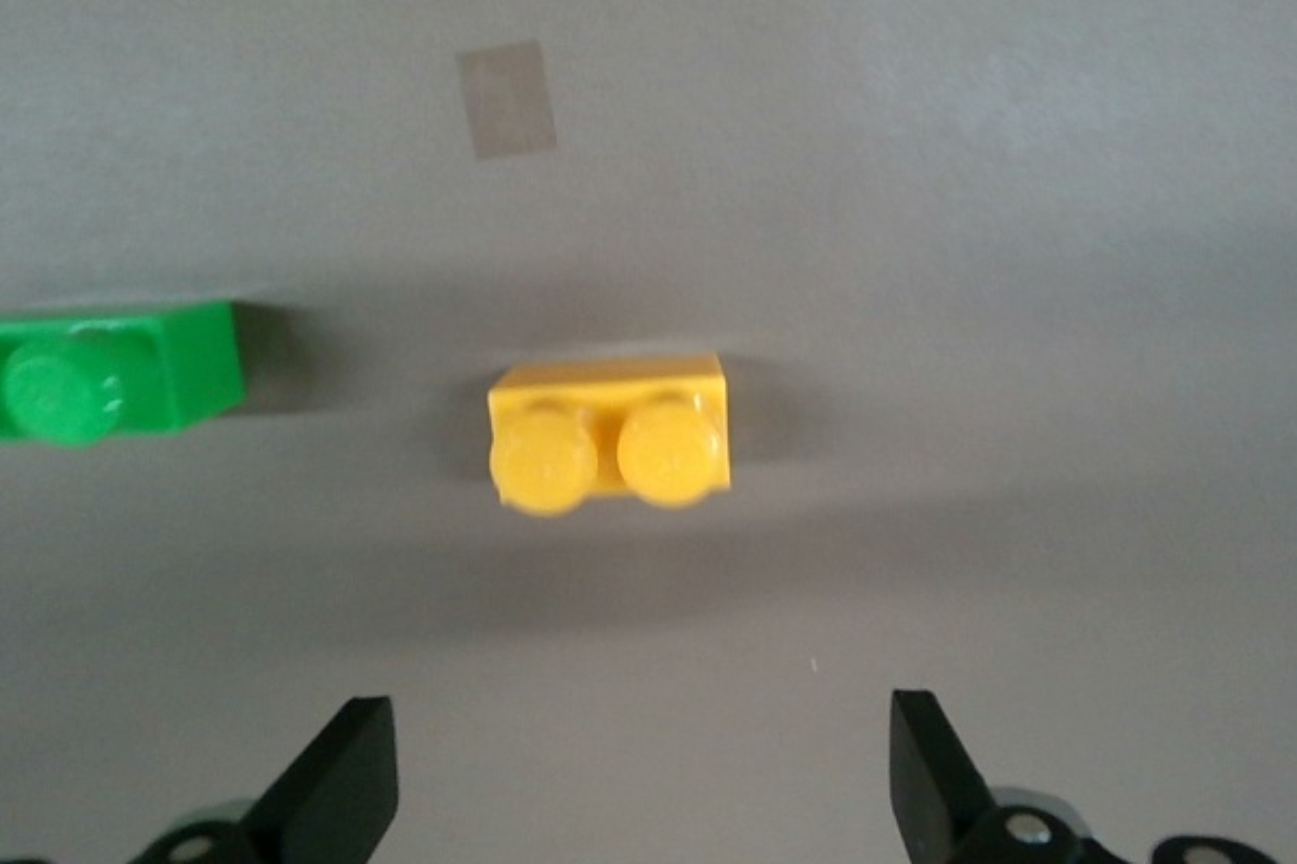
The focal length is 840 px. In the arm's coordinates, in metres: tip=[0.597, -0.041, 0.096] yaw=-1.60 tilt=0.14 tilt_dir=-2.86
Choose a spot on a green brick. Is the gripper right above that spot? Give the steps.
Green brick: at (115, 373)
Going straight down, the gripper lands at: (652, 517)
Gap right in the picture ≈ -0.125 m
Gap up in the picture ≈ 0.059 m
Picture right, in the arm's axes = (cos(yaw), sin(yaw)) = (cos(-1.60), sin(-1.60)) = (-0.029, -1.000)
Picture up, in the arm's axes = (-sin(yaw), cos(yaw)) = (1.000, -0.029)
Move = gap right × picture right + gap up × picture up = -0.125 × (-0.029, -1.000) + 0.059 × (1.000, -0.029) = (0.063, 0.123) m
Target = tip + move = (0.597, -0.041) + (0.063, 0.123) = (0.660, 0.082) m
Length of the move = √(0.063² + 0.123²) = 0.138 m
Lined up (within 0.02 m)? 0.138 ≥ 0.02, so no
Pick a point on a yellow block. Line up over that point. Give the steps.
Yellow block: at (609, 436)
Going straight down, the gripper lands at: (652, 517)
Gap right in the picture ≈ -0.009 m
Gap up in the picture ≈ 0.038 m
Picture right, in the arm's axes = (cos(yaw), sin(yaw)) = (cos(-1.60), sin(-1.60)) = (-0.029, -1.000)
Picture up, in the arm's axes = (-sin(yaw), cos(yaw)) = (1.000, -0.029)
Move = gap right × picture right + gap up × picture up = -0.009 × (-0.029, -1.000) + 0.038 × (1.000, -0.029) = (0.038, 0.008) m
Target = tip + move = (0.597, -0.041) + (0.038, 0.008) = (0.635, -0.033) m
Length of the move = √(0.038² + 0.008²) = 0.039 m
Lined up before moving (within 0.02 m)? 0.039 ≥ 0.02, so no
